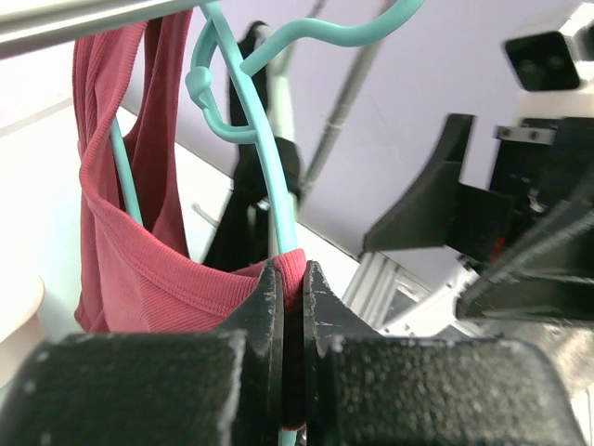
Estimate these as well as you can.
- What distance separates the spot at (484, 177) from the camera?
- 22.7 inches.
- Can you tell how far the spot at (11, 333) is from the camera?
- 14.3 inches.
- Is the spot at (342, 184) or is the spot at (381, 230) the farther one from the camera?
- The spot at (342, 184).
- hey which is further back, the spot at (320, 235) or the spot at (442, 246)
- The spot at (320, 235).
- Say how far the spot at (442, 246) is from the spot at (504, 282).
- 4.4 inches.
